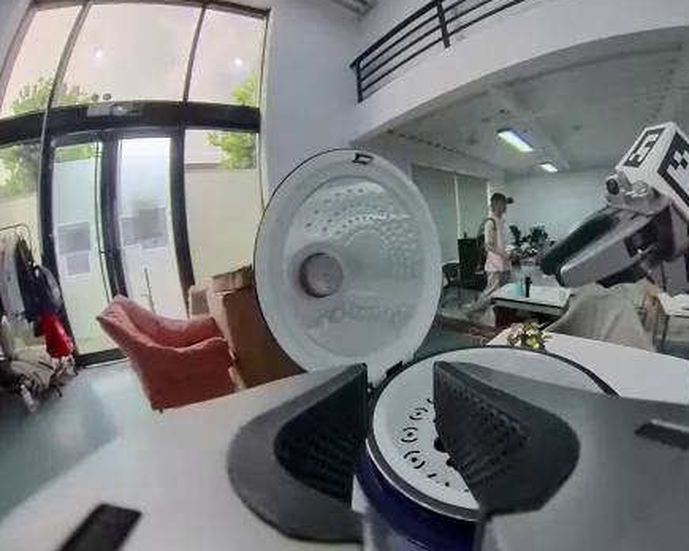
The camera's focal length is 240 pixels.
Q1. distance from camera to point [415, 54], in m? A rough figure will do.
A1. approx. 1.99m

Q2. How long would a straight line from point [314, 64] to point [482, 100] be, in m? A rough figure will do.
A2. approx. 2.36m

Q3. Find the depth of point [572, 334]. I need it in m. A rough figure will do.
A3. approx. 0.79m

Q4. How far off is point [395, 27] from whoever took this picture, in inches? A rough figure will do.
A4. approx. 81in

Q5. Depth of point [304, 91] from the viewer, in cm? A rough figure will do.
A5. approx. 270cm

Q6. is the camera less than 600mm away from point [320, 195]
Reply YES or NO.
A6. YES

